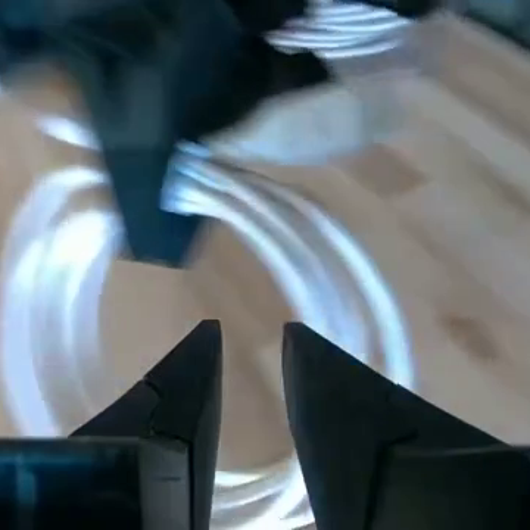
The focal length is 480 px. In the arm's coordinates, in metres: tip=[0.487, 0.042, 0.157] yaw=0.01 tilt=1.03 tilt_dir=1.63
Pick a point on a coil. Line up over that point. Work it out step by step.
Coil: at (224, 252)
Spot straight below the gripper: (264, 501)
Gap right in the image ~ -0.016 m
Gap up in the image ~ 0.145 m
Image right, in the arm's axes = (cos(yaw), sin(yaw)) = (cos(0.01), sin(0.01)) = (1.000, 0.010)
Image up, in the arm's axes = (-sin(yaw), cos(yaw)) = (-0.010, 1.000)
Move = gap right * image right + gap up * image up = -0.016 * (1.000, 0.010) + 0.145 * (-0.010, 1.000) = (-0.017, 0.145) m
Target = tip + move = (0.487, 0.042) + (-0.017, 0.145) = (0.470, 0.187) m
Length of the move = sqrt((-0.017)**2 + 0.145**2) = 0.146 m
Lined up to begin with (within 0.02 m)? 0.146 >= 0.02, so no
